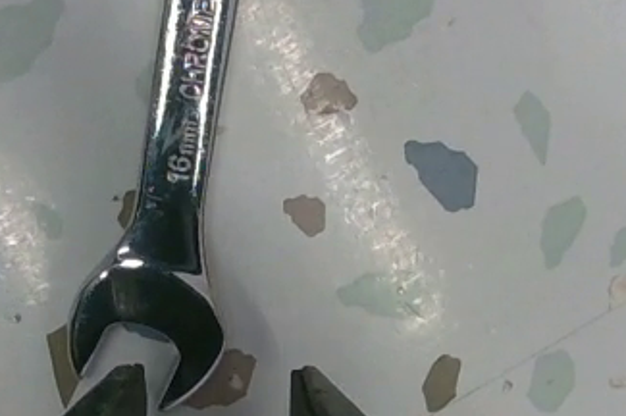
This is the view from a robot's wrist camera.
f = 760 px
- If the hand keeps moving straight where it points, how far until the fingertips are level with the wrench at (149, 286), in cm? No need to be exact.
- Looks like 2 cm.
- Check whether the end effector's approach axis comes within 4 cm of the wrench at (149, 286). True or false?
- true
